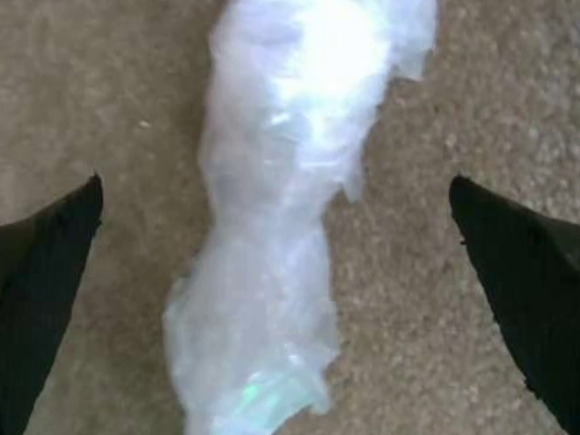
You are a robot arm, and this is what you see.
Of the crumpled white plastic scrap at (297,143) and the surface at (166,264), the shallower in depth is the crumpled white plastic scrap at (297,143).
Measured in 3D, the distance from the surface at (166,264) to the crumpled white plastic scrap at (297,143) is 8 centimetres.
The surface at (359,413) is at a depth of 17 centimetres.
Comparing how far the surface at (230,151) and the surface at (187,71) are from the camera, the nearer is the surface at (230,151).
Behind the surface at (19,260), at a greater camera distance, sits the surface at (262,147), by 4 centimetres.
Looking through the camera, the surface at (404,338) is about 16 centimetres away.
